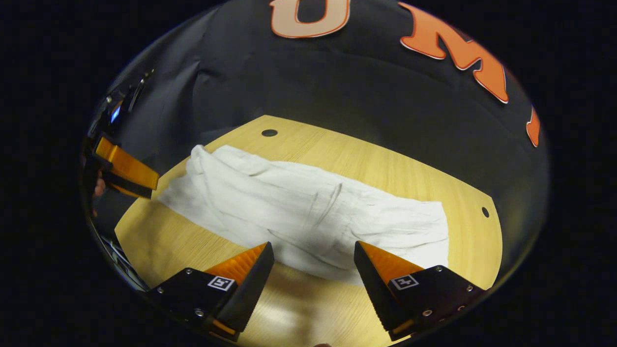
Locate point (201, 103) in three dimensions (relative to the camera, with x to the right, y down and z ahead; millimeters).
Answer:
(-547, -408, 592)

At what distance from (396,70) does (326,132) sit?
0.369 m

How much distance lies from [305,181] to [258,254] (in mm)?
232

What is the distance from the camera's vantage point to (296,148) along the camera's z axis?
49.7 cm

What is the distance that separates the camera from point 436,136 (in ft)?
1.179

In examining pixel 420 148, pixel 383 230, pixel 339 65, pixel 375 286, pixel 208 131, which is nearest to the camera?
pixel 375 286

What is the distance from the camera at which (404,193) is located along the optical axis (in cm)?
35.8

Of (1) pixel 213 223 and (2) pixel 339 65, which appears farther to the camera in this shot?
(2) pixel 339 65

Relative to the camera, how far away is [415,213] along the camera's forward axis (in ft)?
0.889

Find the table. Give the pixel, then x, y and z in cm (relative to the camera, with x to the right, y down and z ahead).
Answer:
(389, 163), at (26.1, -3.7, 46.0)

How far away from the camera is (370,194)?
1.042 ft

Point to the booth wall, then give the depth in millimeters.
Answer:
(340, 80), 380 millimeters

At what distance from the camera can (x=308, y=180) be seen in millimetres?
340

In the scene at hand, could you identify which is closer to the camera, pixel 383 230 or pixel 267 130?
pixel 383 230

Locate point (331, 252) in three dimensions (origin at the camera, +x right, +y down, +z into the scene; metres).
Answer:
(0.034, 0.135, 0.208)

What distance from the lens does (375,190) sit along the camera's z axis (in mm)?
331

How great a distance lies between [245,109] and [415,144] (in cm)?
70.0

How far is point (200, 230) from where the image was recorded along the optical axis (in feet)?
0.744

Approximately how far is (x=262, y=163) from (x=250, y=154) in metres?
0.074

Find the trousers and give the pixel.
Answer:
(310, 213)
